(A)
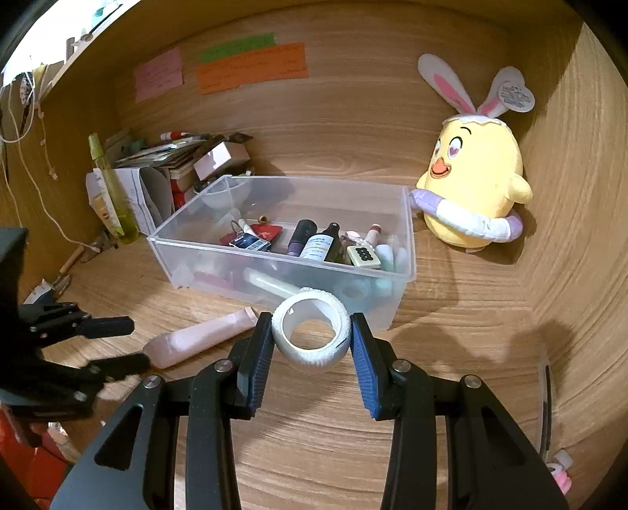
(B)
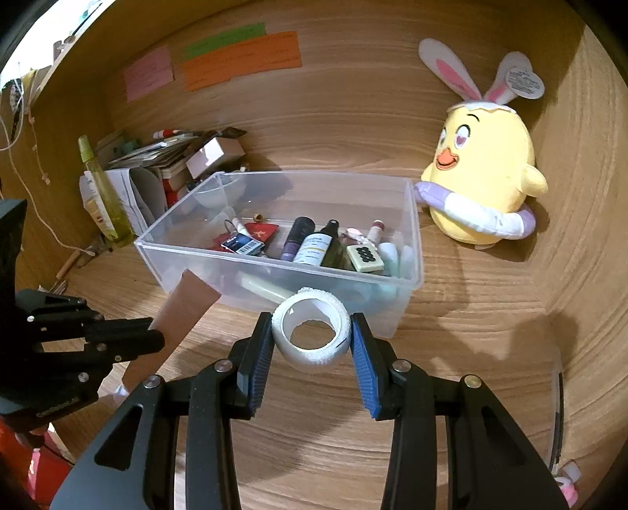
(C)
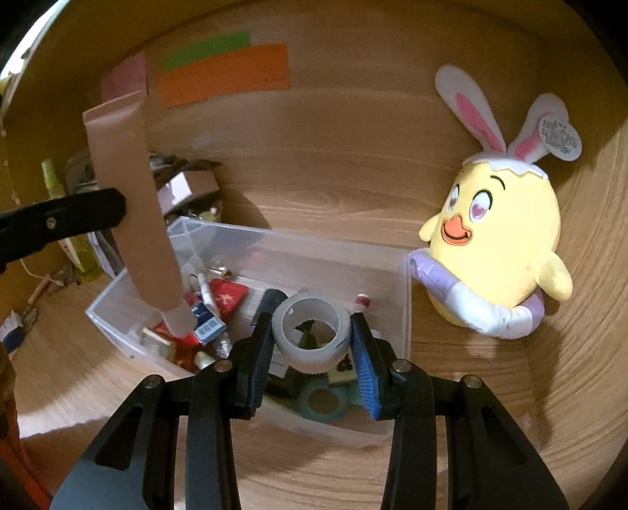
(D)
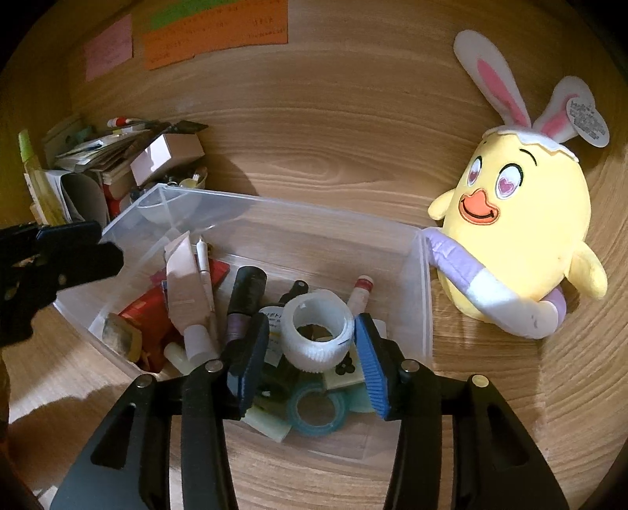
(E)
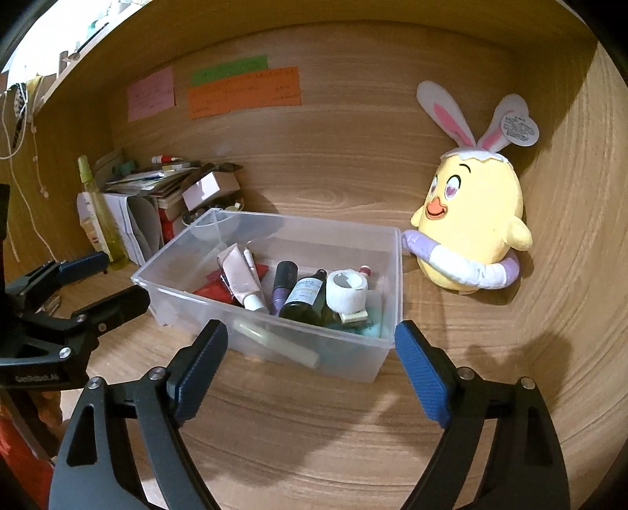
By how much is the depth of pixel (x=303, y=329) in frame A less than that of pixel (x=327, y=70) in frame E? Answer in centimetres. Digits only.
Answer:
5
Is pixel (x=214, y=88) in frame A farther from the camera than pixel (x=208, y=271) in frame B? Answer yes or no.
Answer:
yes
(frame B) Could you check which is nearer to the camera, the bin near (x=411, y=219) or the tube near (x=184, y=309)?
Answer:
tube
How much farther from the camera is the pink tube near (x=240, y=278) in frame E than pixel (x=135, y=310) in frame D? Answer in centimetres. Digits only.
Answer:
12
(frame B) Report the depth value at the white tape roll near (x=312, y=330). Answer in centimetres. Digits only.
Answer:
20
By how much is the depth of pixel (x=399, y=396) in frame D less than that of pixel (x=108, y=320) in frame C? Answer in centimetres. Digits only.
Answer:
10
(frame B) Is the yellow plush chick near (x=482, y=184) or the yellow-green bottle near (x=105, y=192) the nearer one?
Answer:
yellow plush chick
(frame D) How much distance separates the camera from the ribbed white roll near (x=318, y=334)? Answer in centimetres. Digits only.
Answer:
14
